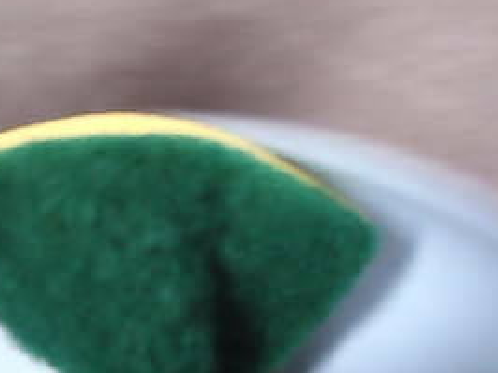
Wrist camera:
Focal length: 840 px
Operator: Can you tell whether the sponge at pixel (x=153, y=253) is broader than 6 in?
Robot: Nope.
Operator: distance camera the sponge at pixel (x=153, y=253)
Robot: 12.8 cm.
